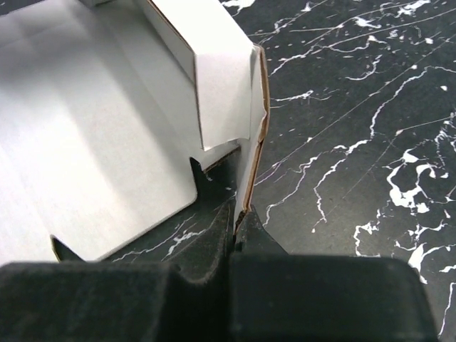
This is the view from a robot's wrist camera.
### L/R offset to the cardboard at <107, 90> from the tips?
Approximately 8 cm left.

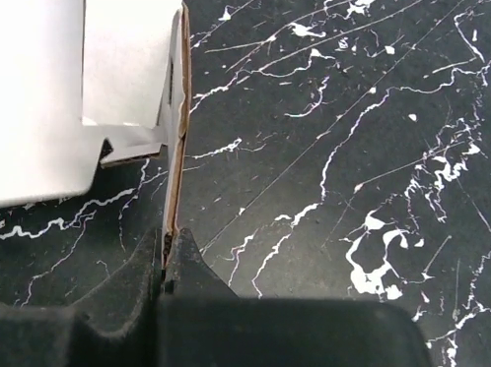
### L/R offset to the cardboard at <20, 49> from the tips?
Approximately 6 cm left.

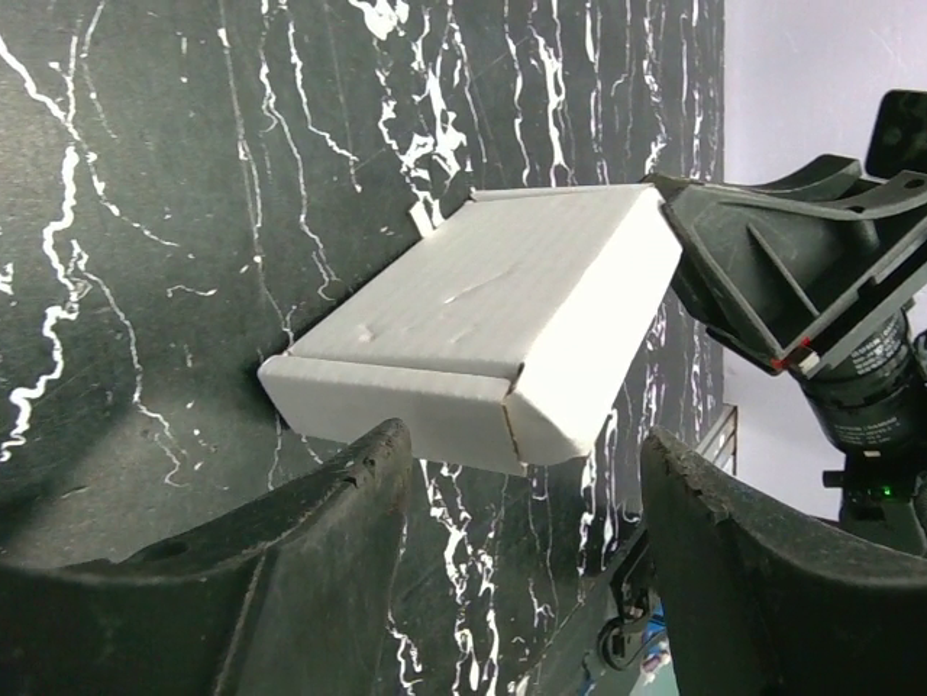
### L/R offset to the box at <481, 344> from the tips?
Approximately 1 cm left.

